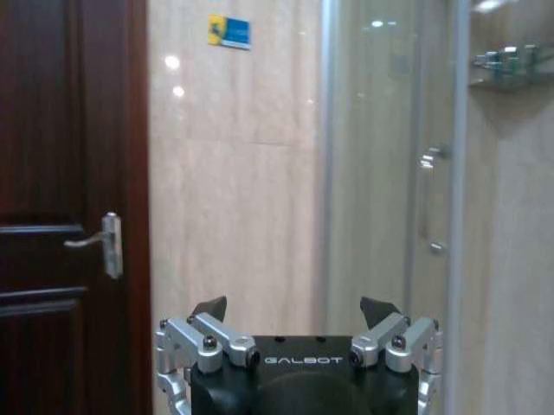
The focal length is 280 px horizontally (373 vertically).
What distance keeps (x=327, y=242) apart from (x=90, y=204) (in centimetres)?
73.7

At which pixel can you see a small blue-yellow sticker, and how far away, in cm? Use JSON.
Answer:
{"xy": [228, 32], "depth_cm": 83.5}

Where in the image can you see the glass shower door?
(390,155)

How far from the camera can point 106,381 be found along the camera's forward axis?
898mm

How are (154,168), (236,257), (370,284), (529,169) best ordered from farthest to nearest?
1. (529,169)
2. (236,257)
3. (154,168)
4. (370,284)

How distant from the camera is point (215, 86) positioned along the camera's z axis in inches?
32.77

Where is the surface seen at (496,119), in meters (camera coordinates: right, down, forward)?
(0.891, -0.279, 1.150)

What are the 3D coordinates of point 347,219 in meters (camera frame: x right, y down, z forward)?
(0.197, 0.018, 0.816)

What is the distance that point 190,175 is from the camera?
826 millimetres

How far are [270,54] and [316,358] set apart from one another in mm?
850

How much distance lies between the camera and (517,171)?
3.771 ft

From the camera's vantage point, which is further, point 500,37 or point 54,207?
point 500,37

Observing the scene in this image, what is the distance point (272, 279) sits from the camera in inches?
36.02

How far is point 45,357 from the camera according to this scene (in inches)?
33.33

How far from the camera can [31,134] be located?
0.799 meters

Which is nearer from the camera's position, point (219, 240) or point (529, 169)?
point (219, 240)

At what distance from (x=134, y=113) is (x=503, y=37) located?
138.4 cm

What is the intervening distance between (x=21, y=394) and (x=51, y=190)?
468 millimetres

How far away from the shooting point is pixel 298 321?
949 millimetres
